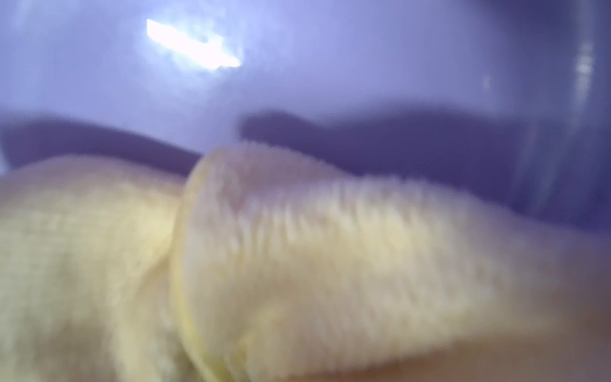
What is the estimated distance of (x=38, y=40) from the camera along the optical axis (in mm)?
78

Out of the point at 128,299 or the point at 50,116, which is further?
the point at 50,116

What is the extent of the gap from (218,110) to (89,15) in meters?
0.037

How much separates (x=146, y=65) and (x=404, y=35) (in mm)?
62

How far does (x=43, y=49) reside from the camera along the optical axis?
0.079 m

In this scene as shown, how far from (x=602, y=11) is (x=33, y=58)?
0.444 feet

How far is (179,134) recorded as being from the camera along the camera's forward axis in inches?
3.26

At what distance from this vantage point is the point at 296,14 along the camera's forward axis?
73 mm

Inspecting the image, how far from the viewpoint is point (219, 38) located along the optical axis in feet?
0.245

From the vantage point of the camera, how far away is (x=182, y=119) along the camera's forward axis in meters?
0.081

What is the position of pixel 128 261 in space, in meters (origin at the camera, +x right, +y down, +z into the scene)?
(-0.038, 0.014, 0.064)

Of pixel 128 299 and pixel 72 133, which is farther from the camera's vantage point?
pixel 72 133

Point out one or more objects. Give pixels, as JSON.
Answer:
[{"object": "pale yellow cloth", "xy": [270, 270]}]

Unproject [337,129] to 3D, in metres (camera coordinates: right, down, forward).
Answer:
(0.008, -0.014, 0.082)

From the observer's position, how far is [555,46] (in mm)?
78

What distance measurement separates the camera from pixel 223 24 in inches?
2.90
